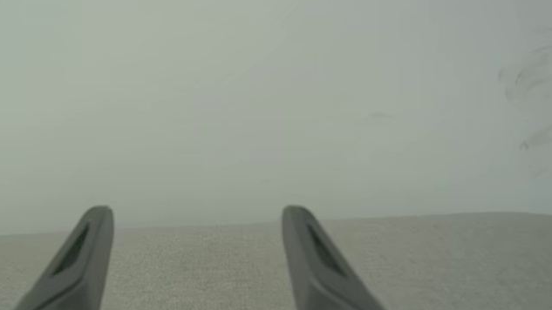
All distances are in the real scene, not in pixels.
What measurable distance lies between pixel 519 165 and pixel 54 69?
67.0 centimetres

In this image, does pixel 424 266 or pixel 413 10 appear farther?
pixel 413 10

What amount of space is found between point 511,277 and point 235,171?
375 millimetres

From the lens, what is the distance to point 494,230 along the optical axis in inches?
18.02

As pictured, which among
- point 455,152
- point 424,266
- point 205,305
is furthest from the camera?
point 455,152

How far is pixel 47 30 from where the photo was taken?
0.57m

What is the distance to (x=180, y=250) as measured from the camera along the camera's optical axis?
16.57 inches

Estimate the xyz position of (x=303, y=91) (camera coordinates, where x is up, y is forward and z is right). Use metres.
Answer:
(0.086, 0.614, 0.034)

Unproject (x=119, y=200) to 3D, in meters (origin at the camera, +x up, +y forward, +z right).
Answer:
(-0.072, 0.649, -0.248)

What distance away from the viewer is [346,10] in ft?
1.92

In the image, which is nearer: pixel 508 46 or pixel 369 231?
pixel 369 231

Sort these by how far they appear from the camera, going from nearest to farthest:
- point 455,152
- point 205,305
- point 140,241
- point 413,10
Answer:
1. point 205,305
2. point 140,241
3. point 413,10
4. point 455,152

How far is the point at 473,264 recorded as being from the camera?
0.39 meters

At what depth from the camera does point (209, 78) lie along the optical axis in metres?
0.60

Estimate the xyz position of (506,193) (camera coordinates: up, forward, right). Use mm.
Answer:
(-58, 671, 321)

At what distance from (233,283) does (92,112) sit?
0.39m

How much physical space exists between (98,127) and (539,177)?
634 mm

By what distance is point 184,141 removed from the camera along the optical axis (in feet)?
2.06

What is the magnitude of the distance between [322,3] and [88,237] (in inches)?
21.43

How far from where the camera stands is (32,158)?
0.63m

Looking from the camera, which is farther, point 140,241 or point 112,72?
point 112,72

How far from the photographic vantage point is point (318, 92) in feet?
2.02

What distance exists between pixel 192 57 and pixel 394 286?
397mm
